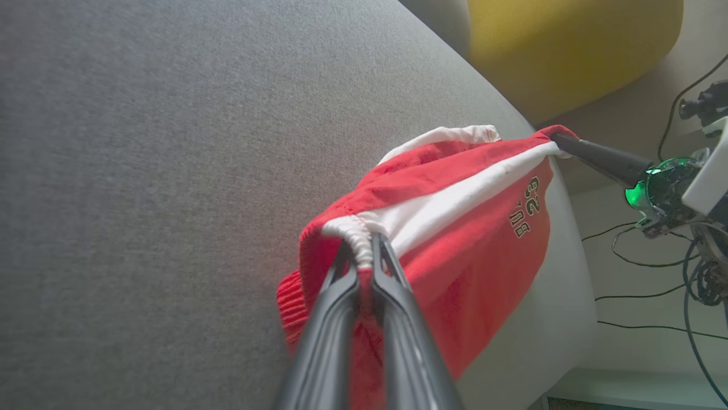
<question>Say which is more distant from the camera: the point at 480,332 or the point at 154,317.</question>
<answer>point at 480,332</answer>
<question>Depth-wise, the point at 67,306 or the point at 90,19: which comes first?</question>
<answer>point at 67,306</answer>
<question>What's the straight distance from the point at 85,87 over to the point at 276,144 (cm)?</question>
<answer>8.2</answer>
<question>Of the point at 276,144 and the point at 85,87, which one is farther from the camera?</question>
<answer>point at 276,144</answer>
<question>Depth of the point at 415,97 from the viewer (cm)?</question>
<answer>25.4</answer>
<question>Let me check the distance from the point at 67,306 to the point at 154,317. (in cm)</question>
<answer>2.7</answer>
